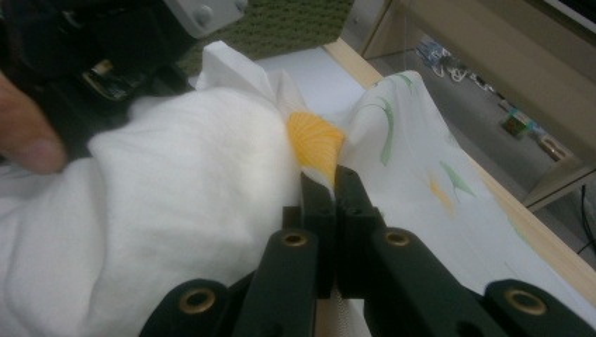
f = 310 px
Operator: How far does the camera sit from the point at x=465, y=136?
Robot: approximately 182 cm
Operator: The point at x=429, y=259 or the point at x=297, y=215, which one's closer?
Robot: the point at x=429, y=259
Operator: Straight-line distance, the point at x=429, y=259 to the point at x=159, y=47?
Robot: approximately 11 cm
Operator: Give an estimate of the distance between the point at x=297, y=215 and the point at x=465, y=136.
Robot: approximately 202 cm
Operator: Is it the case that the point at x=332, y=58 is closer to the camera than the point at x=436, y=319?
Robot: no
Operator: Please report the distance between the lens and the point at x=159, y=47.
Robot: approximately 11 cm
